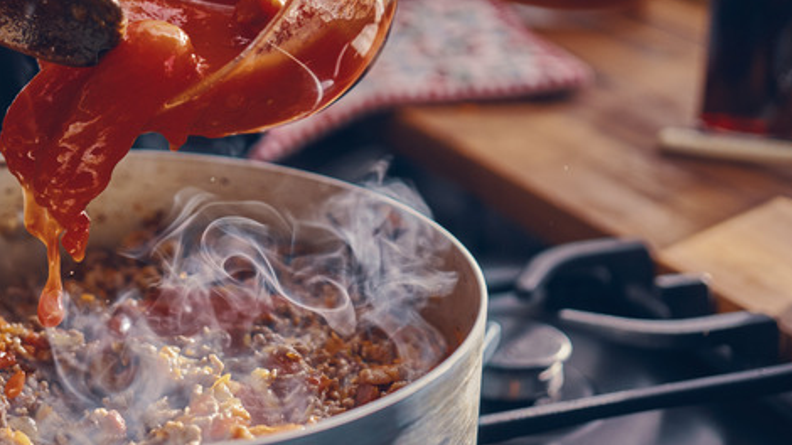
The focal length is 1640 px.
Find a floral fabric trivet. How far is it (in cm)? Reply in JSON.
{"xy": [440, 66], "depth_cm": 101.7}
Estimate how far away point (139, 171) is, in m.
0.710
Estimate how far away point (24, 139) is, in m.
0.592
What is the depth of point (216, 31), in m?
0.590
